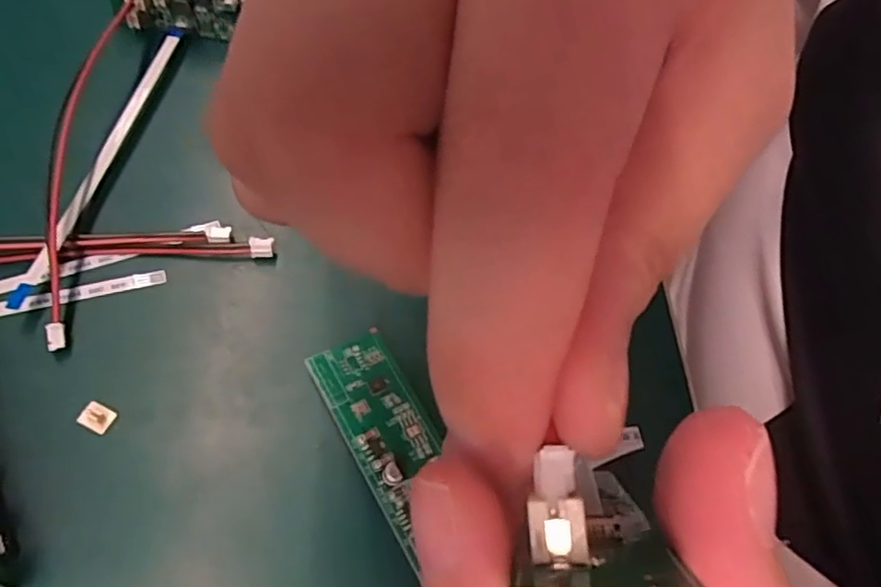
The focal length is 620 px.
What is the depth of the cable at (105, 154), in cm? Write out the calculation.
Edges: (181, 35), (15, 308)
Real size ≈ 10.1 cm
Apparent size = √((181 − 15)² + (308 − 35)²) = 320 px
Distance = focal length × real size ÷ apparent size = 620 × 10.1 ÷ 320 = 19.6 cm
